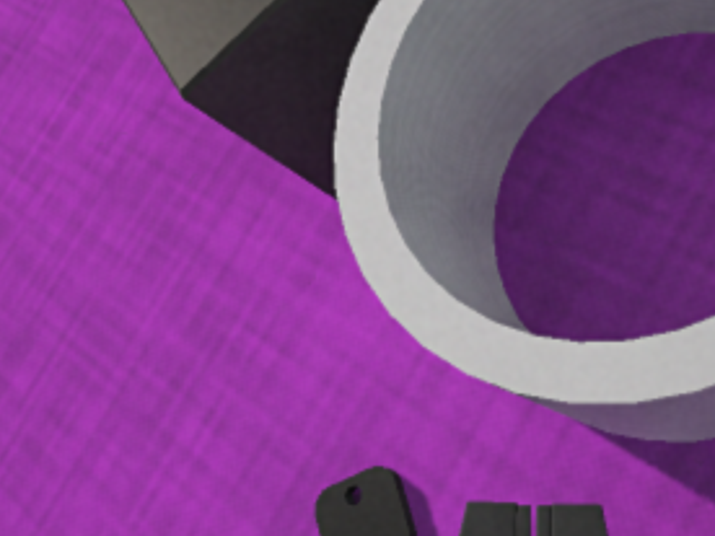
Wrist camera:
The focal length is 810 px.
The range from the camera to pixel (x=584, y=236) is 16 cm.
Looking through the camera, pixel (x=711, y=40) is about 16 cm away.
The photo places pixel (x=659, y=314) at a depth of 15 cm.
Seen from the camera, pixel (x=358, y=185) lies at a depth of 13 cm.
Pixel (x=672, y=252) appears at a camera distance of 15 cm.
Pixel (x=387, y=392) is at a depth of 17 cm.
Along the camera's viewing axis, pixel (x=630, y=156) is 16 cm out.
